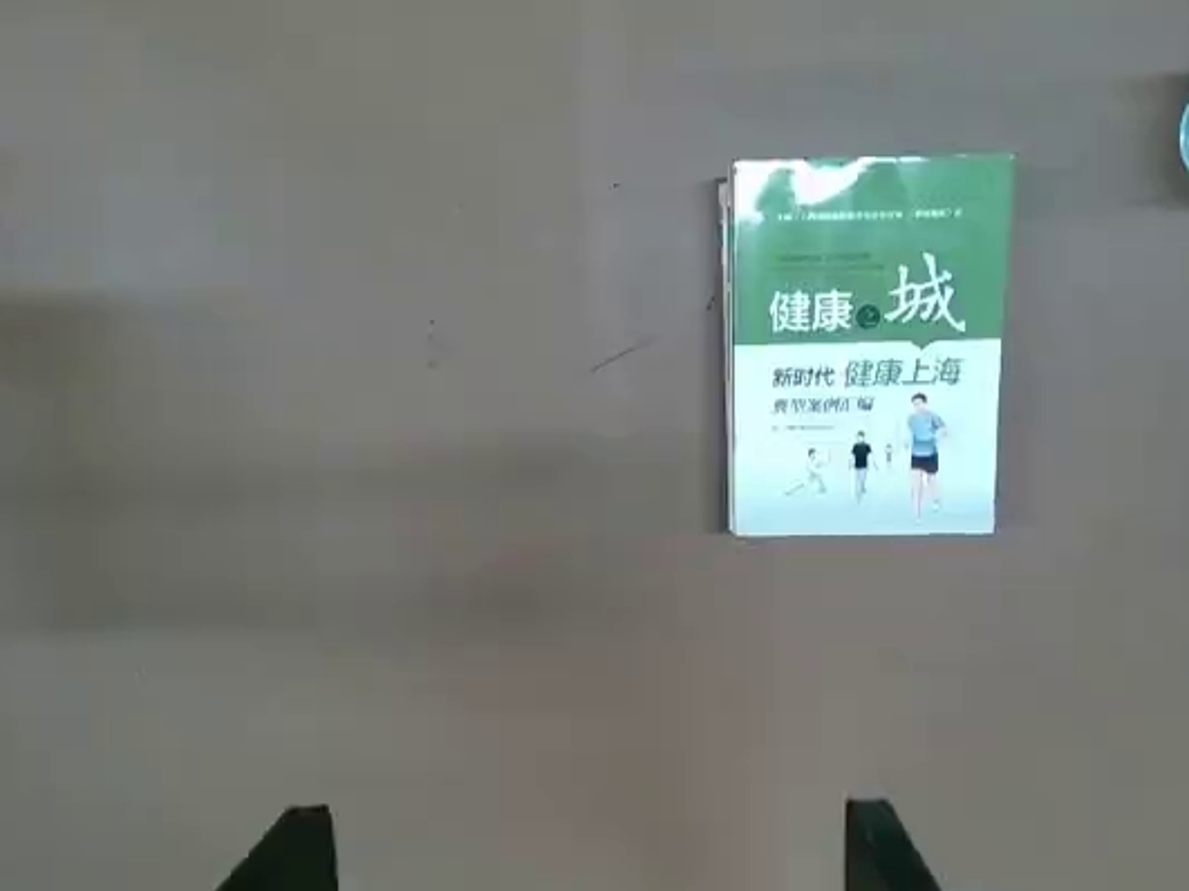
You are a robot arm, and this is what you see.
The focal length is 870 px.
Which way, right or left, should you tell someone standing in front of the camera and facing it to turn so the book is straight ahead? Left
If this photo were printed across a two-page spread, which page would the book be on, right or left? Right
